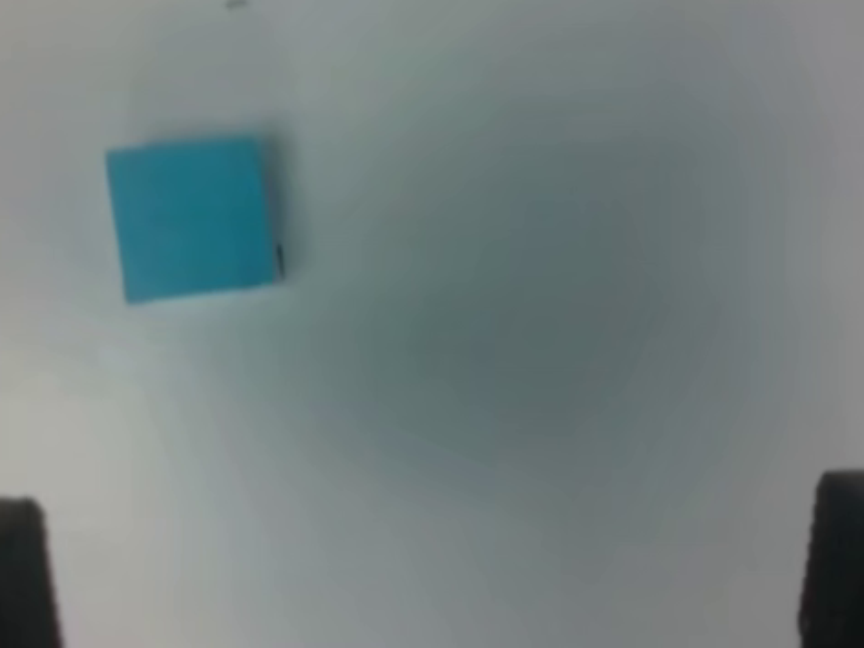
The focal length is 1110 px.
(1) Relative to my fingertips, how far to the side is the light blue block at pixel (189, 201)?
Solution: left 5.0 centimeters
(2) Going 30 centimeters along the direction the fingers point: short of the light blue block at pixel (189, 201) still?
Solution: nope
